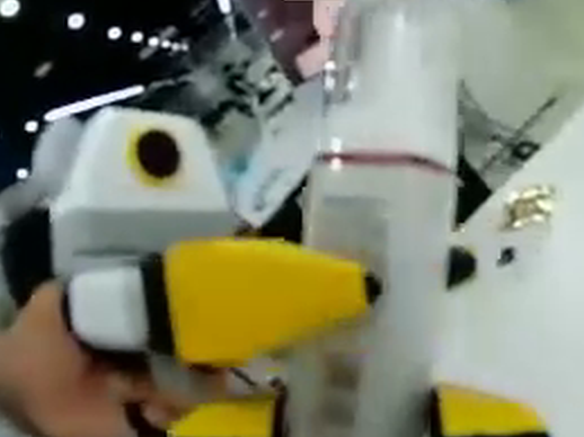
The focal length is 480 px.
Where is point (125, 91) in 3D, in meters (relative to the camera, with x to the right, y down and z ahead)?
(-1.915, -1.391, 4.966)

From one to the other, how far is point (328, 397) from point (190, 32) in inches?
201.90

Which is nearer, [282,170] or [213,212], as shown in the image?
[213,212]

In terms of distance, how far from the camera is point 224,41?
470.2 cm

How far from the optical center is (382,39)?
9.5cm

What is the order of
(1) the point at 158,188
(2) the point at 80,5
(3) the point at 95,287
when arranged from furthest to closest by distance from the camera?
(2) the point at 80,5
(1) the point at 158,188
(3) the point at 95,287

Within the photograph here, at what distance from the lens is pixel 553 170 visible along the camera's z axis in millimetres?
463

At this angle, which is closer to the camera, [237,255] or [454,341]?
[237,255]

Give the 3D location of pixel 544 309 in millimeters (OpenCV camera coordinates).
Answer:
(206, 79, 346)

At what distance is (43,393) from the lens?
7.23 inches

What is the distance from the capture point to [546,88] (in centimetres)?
189.7

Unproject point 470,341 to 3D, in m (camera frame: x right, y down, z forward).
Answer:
(0.155, 0.112, 0.388)

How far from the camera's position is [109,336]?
12.2 centimetres

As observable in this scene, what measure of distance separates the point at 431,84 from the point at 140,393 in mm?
153

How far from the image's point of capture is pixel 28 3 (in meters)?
3.185

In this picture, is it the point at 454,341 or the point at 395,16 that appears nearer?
the point at 395,16

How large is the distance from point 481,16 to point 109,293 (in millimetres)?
2026

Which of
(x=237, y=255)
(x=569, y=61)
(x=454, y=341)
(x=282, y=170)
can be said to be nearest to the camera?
(x=237, y=255)

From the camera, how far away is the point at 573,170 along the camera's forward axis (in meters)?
0.434

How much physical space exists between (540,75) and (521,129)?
0.896ft

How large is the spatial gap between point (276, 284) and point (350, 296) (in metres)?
0.014

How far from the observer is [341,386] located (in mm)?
100

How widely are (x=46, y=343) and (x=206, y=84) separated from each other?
500.5cm
